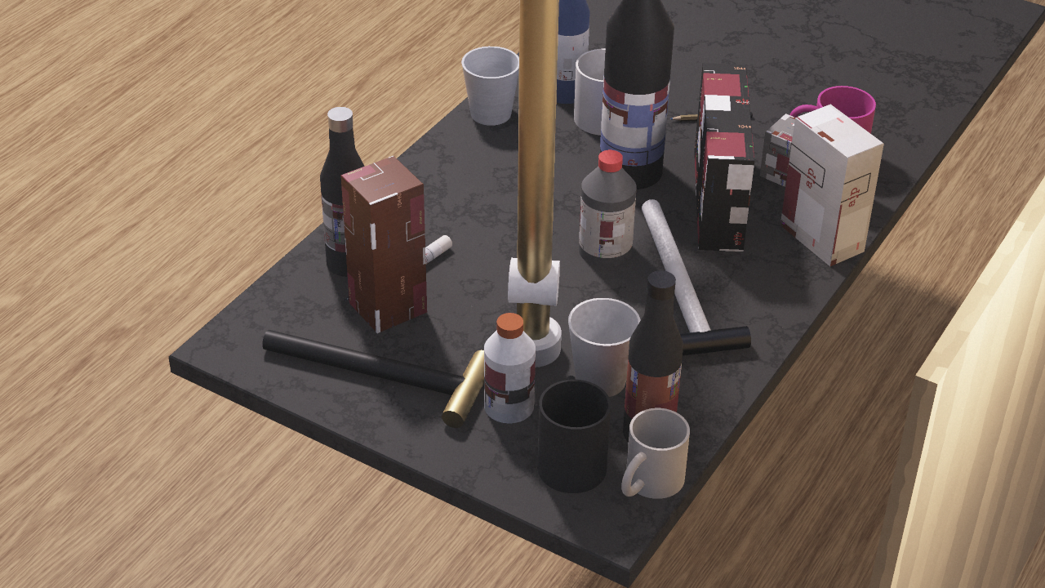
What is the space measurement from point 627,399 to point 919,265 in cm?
151.4

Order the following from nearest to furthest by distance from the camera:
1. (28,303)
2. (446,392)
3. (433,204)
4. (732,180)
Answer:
(446,392) → (732,180) → (433,204) → (28,303)

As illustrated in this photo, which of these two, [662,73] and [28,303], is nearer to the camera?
[662,73]

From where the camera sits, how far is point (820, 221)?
223.5 cm

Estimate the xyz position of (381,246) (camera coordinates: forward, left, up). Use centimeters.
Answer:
(205.9, 16.7, 5.7)

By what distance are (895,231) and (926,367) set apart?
197.1 centimetres

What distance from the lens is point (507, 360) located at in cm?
196.4

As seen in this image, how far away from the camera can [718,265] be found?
88.62 inches

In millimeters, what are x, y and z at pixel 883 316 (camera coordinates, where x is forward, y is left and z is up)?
(3213, -668, -42)

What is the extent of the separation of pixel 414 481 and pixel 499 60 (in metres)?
0.76

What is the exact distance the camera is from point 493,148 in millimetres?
2443

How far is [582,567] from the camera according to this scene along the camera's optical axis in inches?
107.88

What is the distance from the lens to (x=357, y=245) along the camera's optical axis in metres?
2.09

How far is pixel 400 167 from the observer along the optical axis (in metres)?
2.07

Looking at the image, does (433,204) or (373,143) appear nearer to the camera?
(433,204)

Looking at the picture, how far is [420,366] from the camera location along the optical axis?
206.3cm

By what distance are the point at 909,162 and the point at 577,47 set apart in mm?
493
